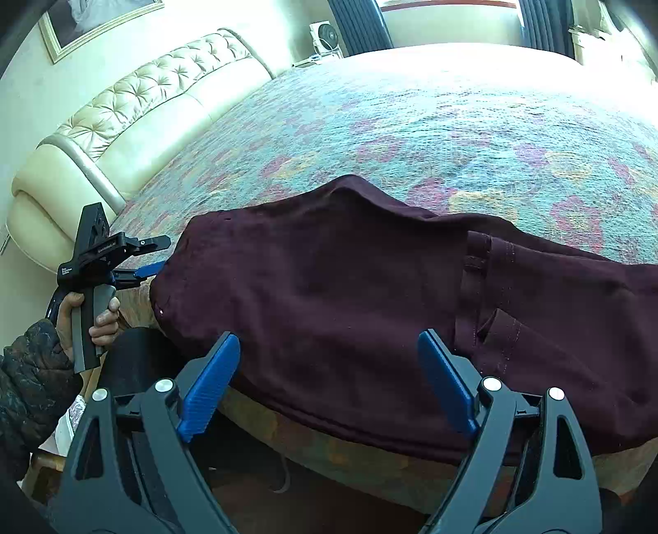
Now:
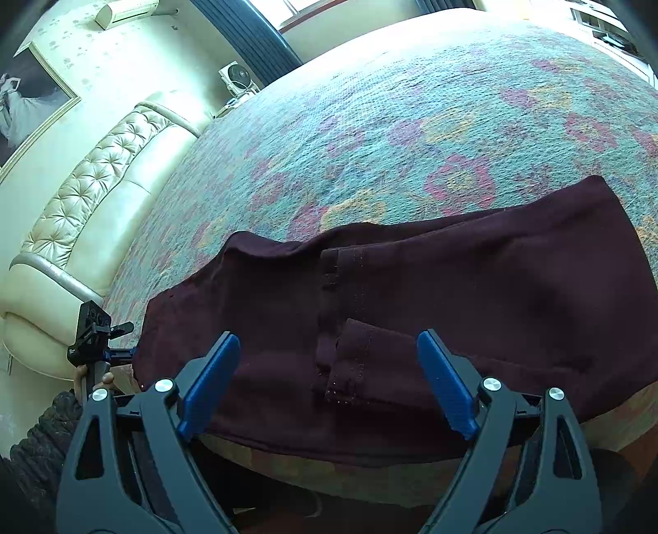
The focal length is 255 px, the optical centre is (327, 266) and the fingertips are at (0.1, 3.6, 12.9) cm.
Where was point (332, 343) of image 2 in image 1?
[471, 326]
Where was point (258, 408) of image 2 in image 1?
[352, 380]
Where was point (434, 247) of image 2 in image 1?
[566, 269]
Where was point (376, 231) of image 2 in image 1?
[516, 234]
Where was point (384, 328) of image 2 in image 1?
[528, 327]
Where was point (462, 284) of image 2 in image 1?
[583, 308]
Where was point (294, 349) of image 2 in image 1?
[414, 321]
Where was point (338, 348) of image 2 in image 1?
[488, 335]
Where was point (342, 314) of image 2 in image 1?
[488, 301]
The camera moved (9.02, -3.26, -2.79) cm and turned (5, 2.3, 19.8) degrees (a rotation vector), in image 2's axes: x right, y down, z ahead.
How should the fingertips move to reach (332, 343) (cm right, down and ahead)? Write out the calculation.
Same point in image 1: (471, 326)
Lens distortion: too large to triangulate
Depth ≈ 16.5 cm
Right of the camera ≈ 0.3 cm
Down from the camera ≈ 5.2 cm
From the fingertips = (right, down, depth) - fingertips = (0.3, 5.2, 16.5) - (0.1, 3.6, 12.9) = (0.2, 1.6, 3.6) cm
Is that point where the fingertips would close? no
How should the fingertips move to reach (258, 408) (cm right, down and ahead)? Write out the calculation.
Same point in image 1: (352, 380)
Lens distortion: too large to triangulate
Depth ≈ 17.2 cm
Right of the camera ≈ -5.5 cm
Down from the camera ≈ 11.2 cm
From the fingertips = (right, down, depth) - fingertips = (-5.5, 11.2, 17.2) - (0.1, 3.6, 12.9) = (-5.6, 7.6, 4.3) cm
Is that point where the fingertips would close? no
